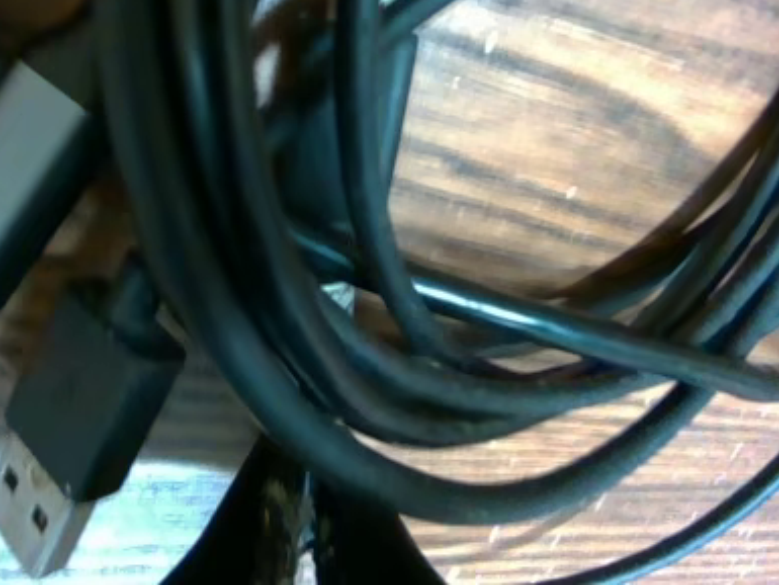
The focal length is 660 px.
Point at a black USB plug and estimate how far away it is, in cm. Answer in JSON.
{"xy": [92, 391], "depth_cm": 6.7}
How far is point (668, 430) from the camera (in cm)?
9.6
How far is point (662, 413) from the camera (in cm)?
9.7
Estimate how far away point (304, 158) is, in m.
0.075
